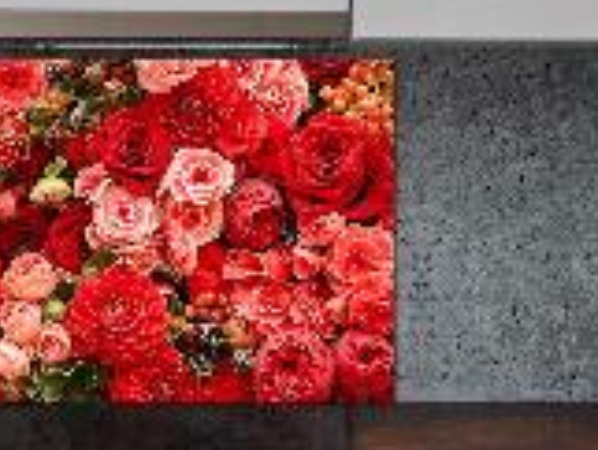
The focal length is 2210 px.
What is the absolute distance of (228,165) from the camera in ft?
9.88

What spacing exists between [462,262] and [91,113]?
0.55 metres

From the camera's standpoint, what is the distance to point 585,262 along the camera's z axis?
3.04m

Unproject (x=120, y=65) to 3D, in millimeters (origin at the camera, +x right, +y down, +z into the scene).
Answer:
(-242, -217, 3012)

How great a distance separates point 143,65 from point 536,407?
709 mm

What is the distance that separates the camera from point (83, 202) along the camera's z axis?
3.02 meters

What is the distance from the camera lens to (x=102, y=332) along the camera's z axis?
3.03 metres

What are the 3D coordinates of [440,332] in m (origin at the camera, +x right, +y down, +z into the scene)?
(0.19, 0.15, 3.04)

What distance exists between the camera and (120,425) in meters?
2.83

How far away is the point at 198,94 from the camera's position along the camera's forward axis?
3.01 m

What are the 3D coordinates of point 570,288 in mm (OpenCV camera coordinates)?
(374, 87, 3038)

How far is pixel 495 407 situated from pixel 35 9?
2.77 feet

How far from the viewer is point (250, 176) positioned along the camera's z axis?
9.89 feet

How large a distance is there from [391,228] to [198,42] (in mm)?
478

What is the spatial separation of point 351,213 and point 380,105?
15 centimetres

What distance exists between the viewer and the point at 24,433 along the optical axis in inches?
109

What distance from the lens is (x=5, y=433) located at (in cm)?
275

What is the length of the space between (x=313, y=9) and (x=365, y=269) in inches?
19.7
